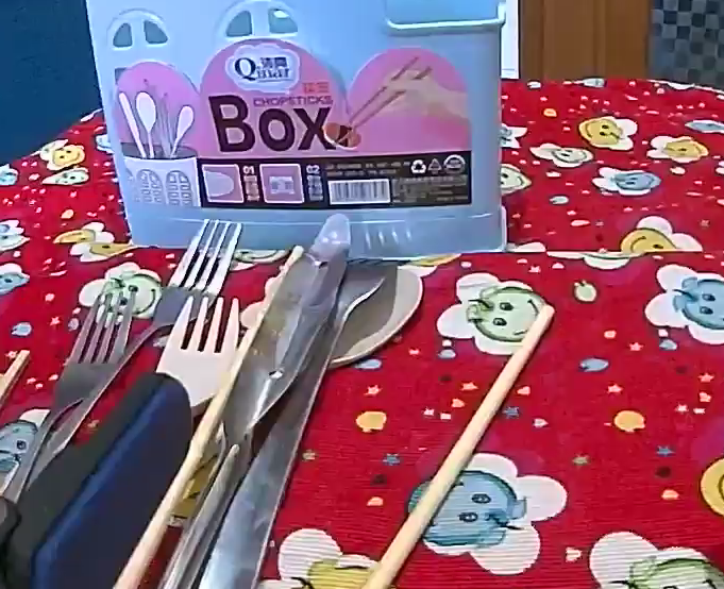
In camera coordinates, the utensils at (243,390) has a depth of 200 millimetres.
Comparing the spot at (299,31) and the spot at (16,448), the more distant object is the spot at (299,31).
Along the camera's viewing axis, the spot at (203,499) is 168 millimetres out.
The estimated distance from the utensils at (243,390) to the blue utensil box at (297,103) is 122 millimetres.
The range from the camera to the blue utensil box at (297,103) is 258 millimetres.
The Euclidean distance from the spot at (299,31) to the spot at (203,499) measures 177 millimetres.
